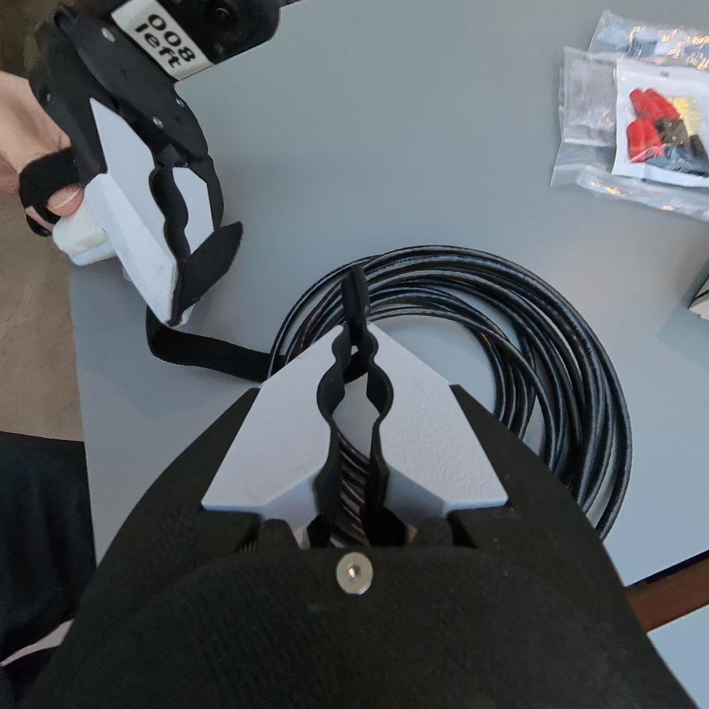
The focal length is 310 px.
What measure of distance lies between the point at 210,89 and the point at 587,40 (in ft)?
1.179

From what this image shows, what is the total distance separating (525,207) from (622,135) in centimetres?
9.5

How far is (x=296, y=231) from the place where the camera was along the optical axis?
25.4cm

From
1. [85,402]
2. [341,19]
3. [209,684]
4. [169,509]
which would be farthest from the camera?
[341,19]

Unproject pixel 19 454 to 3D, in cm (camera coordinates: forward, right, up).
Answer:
(24.0, -25.0, -7.5)

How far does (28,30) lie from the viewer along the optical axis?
1.778 meters

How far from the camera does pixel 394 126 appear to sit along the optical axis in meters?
0.277

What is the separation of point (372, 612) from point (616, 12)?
1.639ft

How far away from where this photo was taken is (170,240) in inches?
6.45

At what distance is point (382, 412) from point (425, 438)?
0.023 m

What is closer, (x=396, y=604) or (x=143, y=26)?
(x=396, y=604)

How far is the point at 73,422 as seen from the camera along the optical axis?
1024mm

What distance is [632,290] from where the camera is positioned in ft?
0.693

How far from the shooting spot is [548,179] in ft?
0.802

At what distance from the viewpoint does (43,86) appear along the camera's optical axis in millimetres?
130

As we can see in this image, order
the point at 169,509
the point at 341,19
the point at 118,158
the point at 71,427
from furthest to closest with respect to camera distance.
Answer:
the point at 71,427, the point at 341,19, the point at 118,158, the point at 169,509

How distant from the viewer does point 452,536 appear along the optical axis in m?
0.058

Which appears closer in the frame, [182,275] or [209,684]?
[209,684]

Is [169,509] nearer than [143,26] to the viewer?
Yes

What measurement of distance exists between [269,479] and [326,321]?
142 millimetres

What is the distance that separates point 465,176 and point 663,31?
9.12 inches

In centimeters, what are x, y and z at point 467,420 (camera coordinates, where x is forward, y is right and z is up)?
(8.4, 3.1, -1.8)

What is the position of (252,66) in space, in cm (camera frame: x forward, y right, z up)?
(31.9, -10.2, 29.1)
